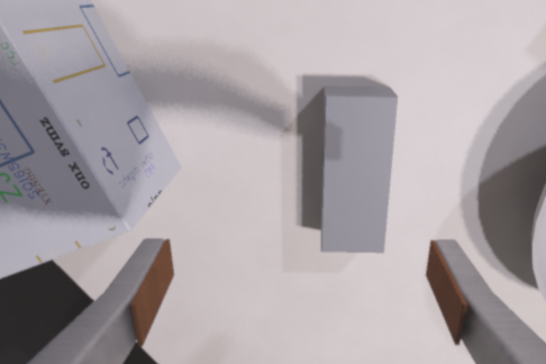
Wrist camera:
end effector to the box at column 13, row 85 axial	1.4 inches.
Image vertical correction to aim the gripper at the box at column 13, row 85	Up.
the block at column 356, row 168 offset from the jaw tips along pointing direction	3.2 inches.
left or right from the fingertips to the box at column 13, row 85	Left.
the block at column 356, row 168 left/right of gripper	Right.
